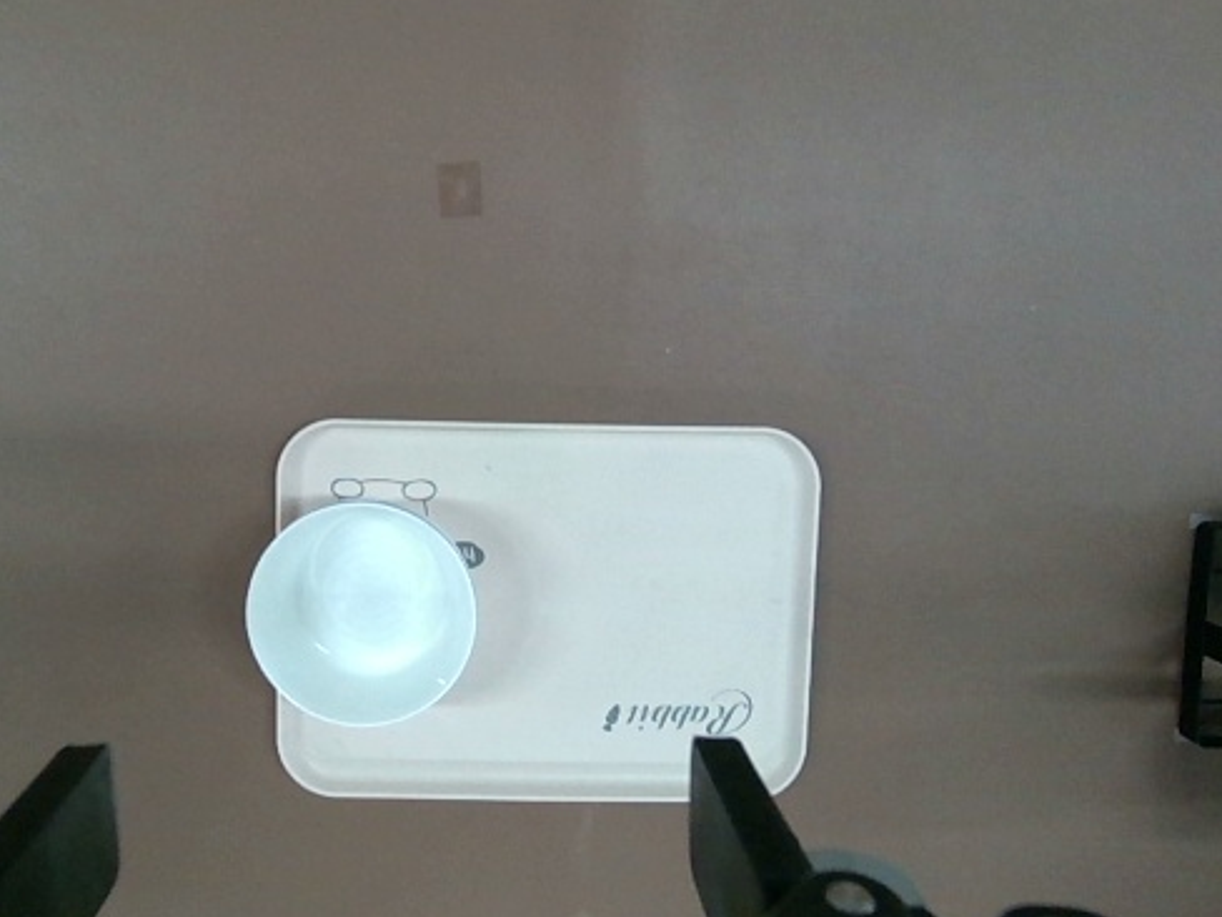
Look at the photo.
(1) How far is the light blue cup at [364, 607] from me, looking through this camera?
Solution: It's about 0.54 metres away.
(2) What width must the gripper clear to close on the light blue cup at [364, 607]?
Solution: 0.12 metres or so.
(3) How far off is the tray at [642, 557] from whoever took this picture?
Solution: Estimated at 0.56 metres.
